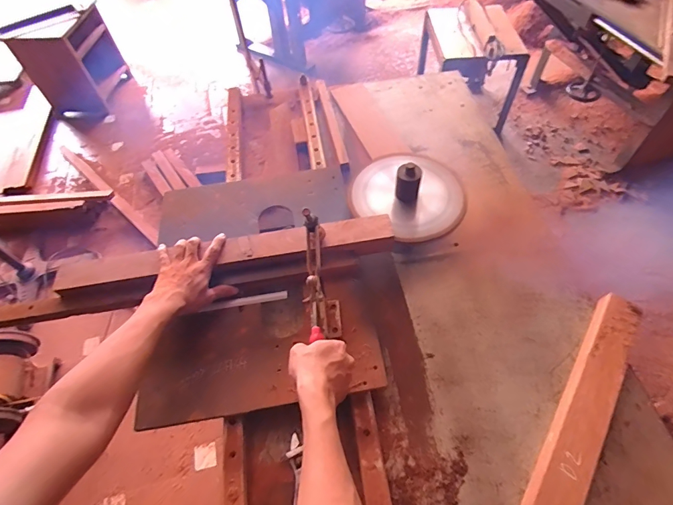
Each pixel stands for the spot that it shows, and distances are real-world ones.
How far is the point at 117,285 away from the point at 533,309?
75.3 centimetres

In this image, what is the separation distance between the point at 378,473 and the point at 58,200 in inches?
74.12

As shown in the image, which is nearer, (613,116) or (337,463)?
(337,463)

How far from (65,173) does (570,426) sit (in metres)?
2.362

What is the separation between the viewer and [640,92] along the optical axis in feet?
5.701

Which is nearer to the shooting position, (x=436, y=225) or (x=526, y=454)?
(x=526, y=454)

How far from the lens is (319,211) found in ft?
2.723

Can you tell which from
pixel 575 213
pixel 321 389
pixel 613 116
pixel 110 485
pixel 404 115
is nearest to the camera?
pixel 321 389

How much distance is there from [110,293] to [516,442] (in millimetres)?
722

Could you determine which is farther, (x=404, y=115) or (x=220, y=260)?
(x=404, y=115)

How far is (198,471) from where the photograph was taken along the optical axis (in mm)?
1294

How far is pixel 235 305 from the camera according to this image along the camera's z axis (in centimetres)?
69.5

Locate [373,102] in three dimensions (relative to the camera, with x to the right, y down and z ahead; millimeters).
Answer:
(105, -426, 1093)

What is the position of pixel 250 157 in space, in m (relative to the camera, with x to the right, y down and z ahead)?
(-0.219, -0.242, 0.976)

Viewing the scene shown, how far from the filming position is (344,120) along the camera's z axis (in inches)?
41.23

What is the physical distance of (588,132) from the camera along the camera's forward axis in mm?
2099

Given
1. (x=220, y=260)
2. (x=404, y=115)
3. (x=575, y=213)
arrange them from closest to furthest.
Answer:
(x=220, y=260) → (x=404, y=115) → (x=575, y=213)

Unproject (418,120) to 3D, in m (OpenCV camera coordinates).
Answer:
(0.221, -0.356, 1.034)

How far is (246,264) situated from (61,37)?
7.433 ft

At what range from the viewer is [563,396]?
0.631 meters

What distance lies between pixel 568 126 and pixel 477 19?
2.564 ft

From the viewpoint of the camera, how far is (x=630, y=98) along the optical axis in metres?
1.753

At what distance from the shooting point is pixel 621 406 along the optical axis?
0.620 metres
